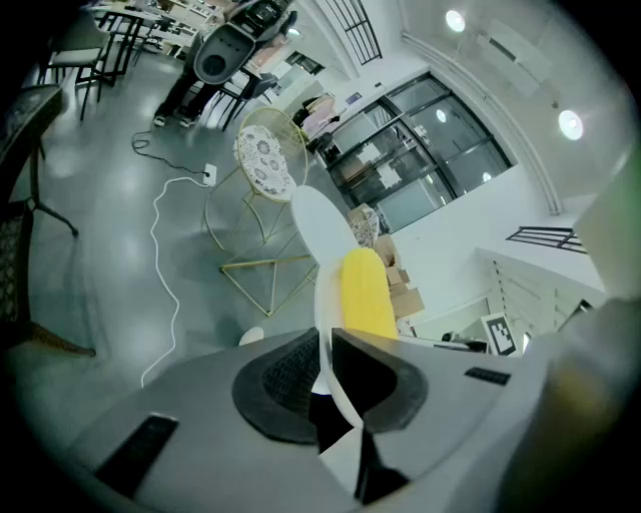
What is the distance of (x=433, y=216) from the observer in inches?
119.03

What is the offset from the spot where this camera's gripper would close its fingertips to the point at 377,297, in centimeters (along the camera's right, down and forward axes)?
(4.4, -1.3, 2.7)

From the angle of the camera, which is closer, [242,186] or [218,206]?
[218,206]

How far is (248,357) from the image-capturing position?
0.213 ft

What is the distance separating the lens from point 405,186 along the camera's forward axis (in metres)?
3.365

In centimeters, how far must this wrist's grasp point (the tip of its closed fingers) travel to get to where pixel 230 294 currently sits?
86.7

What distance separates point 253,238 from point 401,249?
338.6cm

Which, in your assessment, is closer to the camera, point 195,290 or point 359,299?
point 359,299

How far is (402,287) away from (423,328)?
53.06 inches

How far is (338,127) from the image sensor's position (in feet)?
11.933

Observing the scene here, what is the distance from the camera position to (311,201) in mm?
594

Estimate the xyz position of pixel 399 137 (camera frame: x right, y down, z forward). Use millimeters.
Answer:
(2026, -3093, 3143)

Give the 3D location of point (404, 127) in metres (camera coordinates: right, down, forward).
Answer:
(2.179, -3.391, 3.023)

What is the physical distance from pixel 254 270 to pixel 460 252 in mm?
4103

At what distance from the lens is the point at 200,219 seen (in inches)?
31.05

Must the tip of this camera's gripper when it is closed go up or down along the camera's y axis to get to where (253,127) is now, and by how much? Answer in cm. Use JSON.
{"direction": "up", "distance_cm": 70.0}

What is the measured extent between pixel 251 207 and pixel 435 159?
431.1cm

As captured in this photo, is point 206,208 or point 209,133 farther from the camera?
point 209,133

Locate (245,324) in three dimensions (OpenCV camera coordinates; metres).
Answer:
(-0.431, 0.392, 0.761)

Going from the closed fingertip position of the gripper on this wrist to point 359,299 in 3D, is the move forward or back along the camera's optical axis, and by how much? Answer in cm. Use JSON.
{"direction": "forward", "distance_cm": 2.5}

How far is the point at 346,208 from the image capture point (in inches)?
146.38

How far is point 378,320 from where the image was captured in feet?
0.425

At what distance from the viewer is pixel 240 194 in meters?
1.125

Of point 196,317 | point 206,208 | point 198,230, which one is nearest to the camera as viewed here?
point 196,317

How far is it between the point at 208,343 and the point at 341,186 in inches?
167.90

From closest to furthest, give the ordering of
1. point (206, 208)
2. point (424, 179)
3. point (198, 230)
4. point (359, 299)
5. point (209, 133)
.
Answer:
point (359, 299), point (198, 230), point (206, 208), point (209, 133), point (424, 179)

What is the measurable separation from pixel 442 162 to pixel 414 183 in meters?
0.948
